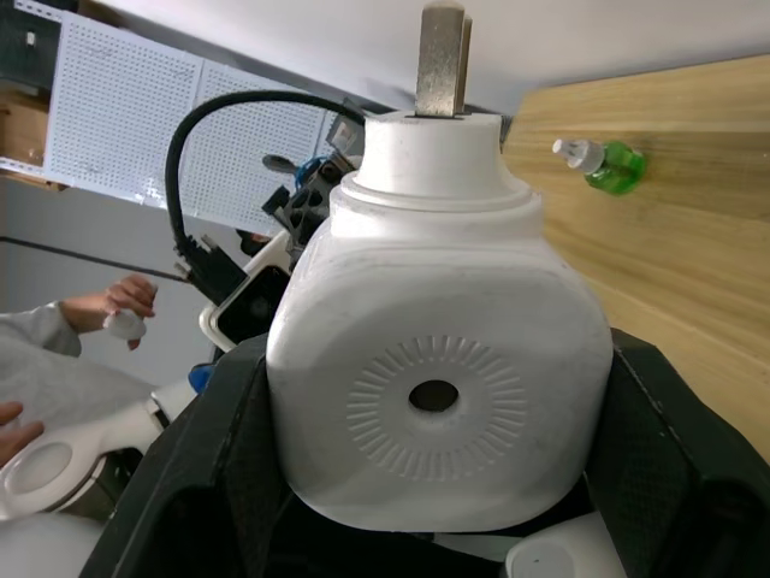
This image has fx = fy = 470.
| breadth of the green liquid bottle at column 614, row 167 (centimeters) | 3.8 |
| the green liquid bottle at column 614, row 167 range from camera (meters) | 0.419 |
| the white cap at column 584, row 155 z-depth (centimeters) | 41.7 |
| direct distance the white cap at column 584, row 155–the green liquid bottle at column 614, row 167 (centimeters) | 3.0 |
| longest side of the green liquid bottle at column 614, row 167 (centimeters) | 8.3 |
